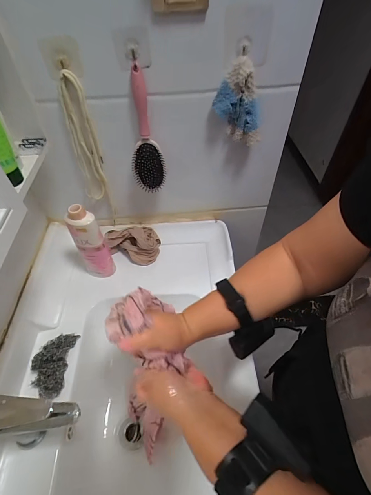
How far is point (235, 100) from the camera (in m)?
0.49
